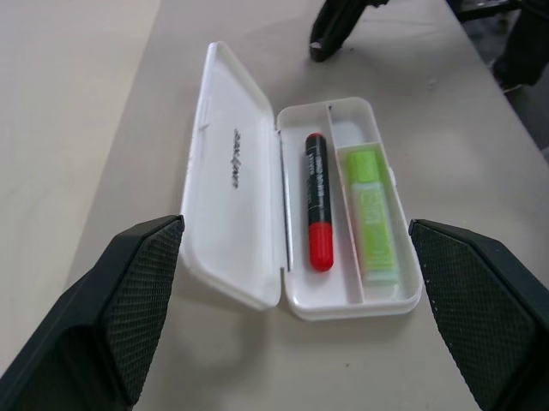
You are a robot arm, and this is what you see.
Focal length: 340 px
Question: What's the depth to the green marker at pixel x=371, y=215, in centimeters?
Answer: 23.9

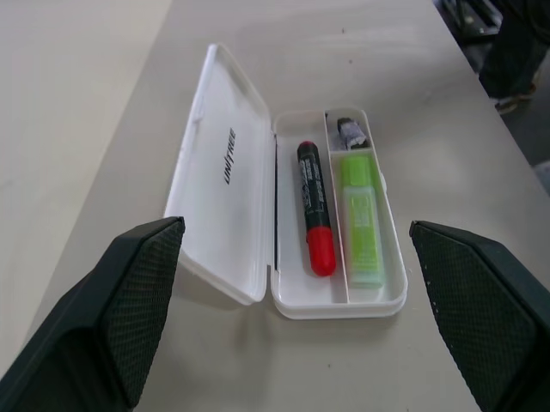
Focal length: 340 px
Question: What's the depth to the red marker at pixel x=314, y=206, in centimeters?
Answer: 25.0

